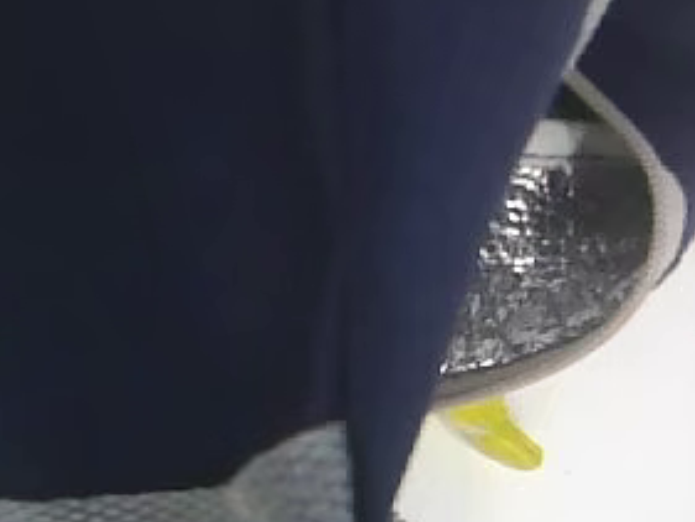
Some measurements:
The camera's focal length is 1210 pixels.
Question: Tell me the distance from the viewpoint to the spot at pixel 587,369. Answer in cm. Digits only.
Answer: 38.8

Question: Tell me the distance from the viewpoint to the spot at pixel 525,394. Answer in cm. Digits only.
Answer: 37.4

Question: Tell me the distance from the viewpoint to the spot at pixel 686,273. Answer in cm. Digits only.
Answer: 41.1

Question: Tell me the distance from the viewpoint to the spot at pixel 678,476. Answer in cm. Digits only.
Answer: 40.6

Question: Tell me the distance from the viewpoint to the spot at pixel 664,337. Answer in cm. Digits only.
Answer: 40.5

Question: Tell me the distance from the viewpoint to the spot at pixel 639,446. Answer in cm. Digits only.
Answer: 39.7

